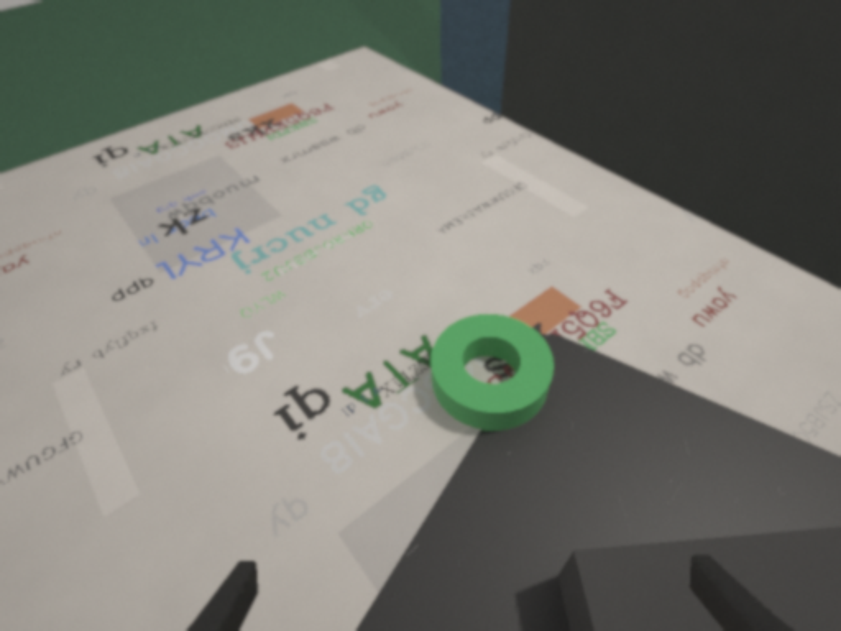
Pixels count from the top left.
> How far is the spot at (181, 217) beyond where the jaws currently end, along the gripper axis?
29.8 cm
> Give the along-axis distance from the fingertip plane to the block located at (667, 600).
6.1 cm
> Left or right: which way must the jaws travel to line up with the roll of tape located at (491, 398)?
right
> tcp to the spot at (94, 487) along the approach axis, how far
13.5 cm
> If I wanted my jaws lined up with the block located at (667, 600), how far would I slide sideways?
7.7 cm to the right
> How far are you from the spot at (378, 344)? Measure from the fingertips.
20.3 cm
